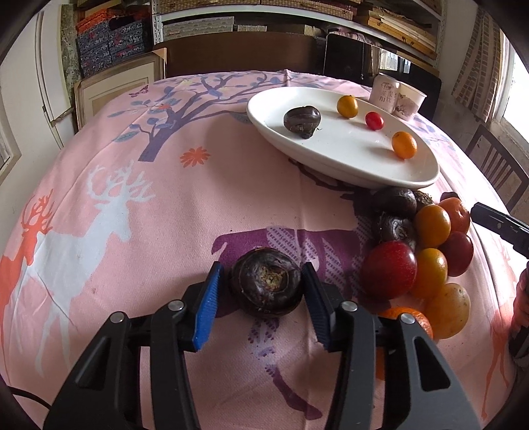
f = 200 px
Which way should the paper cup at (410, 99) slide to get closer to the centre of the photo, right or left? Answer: left
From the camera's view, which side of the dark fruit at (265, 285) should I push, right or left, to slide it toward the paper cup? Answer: left
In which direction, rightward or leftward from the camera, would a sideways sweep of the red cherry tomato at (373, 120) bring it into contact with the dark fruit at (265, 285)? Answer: leftward
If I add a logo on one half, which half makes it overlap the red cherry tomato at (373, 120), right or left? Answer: right
